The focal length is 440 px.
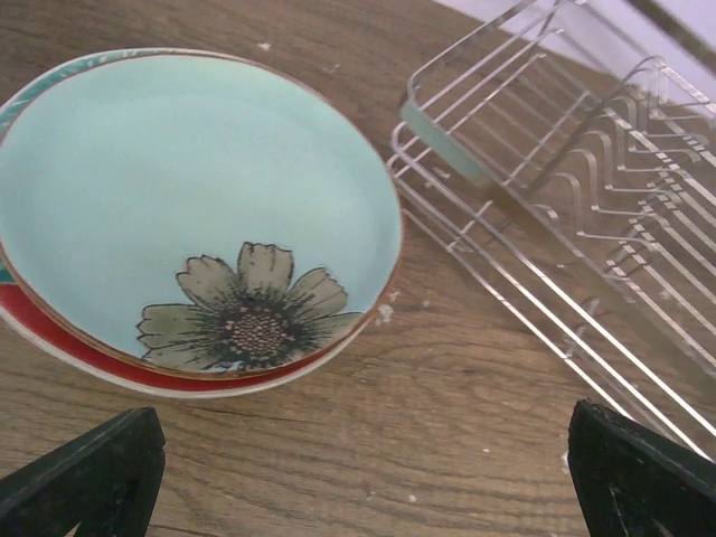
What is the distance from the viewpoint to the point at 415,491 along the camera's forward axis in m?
0.257

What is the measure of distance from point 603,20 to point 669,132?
0.500 feet

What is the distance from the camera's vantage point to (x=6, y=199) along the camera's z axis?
0.199 m

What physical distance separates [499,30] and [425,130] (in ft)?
1.131

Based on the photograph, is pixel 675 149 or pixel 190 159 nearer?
pixel 190 159

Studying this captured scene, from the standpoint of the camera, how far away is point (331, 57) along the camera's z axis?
15.24 inches

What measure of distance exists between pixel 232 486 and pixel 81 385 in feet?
0.313

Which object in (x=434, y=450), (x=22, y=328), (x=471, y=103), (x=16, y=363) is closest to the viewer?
(x=22, y=328)

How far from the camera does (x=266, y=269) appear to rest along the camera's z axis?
0.761 feet

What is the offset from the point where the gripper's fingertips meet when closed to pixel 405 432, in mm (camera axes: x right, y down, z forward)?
(26, 64, 175)

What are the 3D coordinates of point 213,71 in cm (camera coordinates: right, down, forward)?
(-9.3, -12.5, 27.1)

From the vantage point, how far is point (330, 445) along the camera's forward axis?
0.254 metres

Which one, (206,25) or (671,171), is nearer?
(206,25)

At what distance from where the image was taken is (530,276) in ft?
1.158

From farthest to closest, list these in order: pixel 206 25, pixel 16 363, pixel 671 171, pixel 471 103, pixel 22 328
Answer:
pixel 671 171 → pixel 471 103 → pixel 206 25 → pixel 16 363 → pixel 22 328

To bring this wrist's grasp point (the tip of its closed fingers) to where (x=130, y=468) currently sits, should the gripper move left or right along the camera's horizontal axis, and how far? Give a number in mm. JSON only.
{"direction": "left", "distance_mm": 44}

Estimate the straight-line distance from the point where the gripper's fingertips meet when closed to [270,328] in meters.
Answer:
0.125

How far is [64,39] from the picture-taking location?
311 millimetres

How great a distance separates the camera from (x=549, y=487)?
284mm

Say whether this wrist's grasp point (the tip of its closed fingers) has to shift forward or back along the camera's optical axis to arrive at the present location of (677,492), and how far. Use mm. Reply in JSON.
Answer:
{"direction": "back", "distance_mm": 32}

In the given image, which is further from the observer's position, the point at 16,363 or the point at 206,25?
the point at 206,25

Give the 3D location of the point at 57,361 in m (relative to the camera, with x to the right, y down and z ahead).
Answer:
(-0.161, 0.047, 0.228)

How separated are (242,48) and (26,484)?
1.220 feet

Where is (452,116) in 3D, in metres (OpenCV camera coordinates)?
(0.083, -0.144, 0.404)

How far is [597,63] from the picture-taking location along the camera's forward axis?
1.683 ft

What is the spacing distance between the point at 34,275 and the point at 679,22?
1.655ft

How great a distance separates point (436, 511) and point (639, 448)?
0.712 ft
